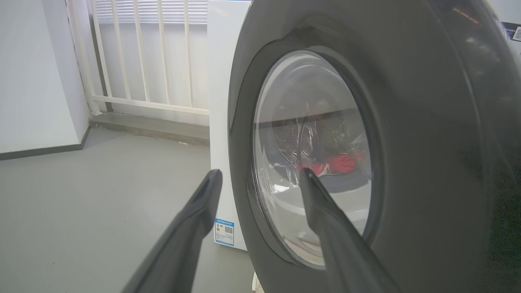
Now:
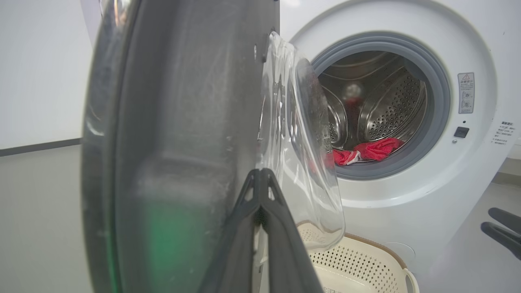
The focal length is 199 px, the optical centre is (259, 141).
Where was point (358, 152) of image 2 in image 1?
[327, 165]
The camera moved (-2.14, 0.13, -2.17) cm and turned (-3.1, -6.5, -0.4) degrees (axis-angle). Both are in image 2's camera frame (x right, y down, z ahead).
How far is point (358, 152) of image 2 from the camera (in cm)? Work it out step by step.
Match in image 1: (327, 165)
Lens distortion: small
Corrected for the turn = (327, 165) rotated by (3.1, 6.5, 0.4) degrees = (353, 156)
Shift in x = 353 - 358 = -5 px, too small to triangulate
Estimated depth: about 56.6 cm
